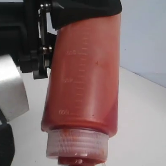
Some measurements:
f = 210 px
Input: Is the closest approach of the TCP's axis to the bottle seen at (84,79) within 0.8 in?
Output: nope
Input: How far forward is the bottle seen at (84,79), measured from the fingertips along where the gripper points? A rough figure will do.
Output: Around 4 cm forward.
